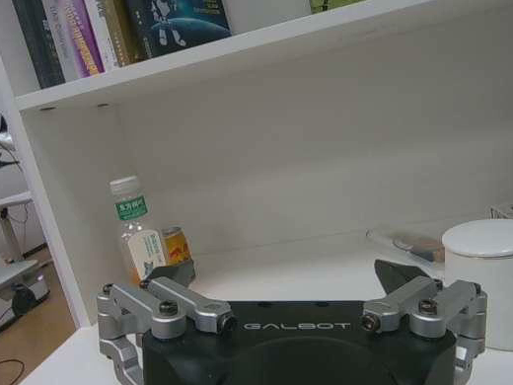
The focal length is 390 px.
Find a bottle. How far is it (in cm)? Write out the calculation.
Location: (141, 242)
Edge pixels: (120, 233), (153, 223)
Size in pixels = √((153 − 120)² + (233 − 223)²) = 34 px
Physical size ≈ 4.6 cm
Depth = focal length × physical size ÷ size in pixels = 390 × 4.6 ÷ 34 = 52.8 cm
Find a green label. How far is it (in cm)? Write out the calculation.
Location: (130, 209)
Edge pixels: (117, 213), (145, 205)
Size in pixels = √((145 − 117)² + (213 − 205)²) = 29 px
Physical size ≈ 3.9 cm
Depth = focal length × physical size ÷ size in pixels = 390 × 3.9 ÷ 29 = 52.4 cm
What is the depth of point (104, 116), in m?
0.68
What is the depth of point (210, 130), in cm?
70.6
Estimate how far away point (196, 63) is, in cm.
45.9
